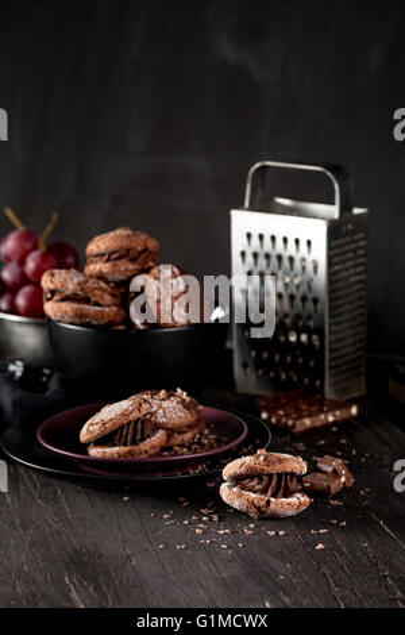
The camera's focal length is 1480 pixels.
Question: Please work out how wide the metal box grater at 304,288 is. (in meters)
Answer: It's about 0.112 m across.

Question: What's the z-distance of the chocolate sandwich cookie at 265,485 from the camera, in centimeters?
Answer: Somewhere near 103.9 cm.

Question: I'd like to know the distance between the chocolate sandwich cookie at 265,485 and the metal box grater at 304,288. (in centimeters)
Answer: About 27.3 cm apart.

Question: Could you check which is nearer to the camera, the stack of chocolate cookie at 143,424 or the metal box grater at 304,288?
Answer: the stack of chocolate cookie

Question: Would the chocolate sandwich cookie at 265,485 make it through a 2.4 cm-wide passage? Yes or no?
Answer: No.

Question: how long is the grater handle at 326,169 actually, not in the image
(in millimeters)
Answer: I'd guess 87 mm.

